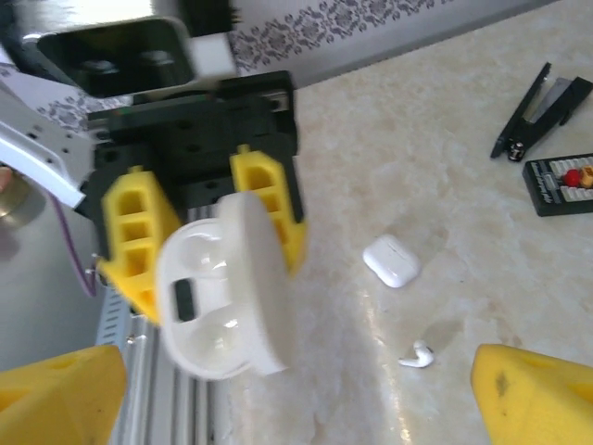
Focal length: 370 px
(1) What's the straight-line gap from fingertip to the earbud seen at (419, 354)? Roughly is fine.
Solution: Roughly 11 inches.
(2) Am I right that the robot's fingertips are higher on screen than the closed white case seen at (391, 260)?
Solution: No.
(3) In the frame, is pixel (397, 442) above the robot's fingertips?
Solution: No.
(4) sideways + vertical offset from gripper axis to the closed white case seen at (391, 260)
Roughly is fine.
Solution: The gripper should go 4 inches to the right and 5 inches down.
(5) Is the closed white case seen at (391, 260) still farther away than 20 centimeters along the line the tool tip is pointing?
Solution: Yes.
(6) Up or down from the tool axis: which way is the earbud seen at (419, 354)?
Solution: In the gripper's own frame, pointing straight at the earbud seen at (419, 354) requires the gripper to move down.
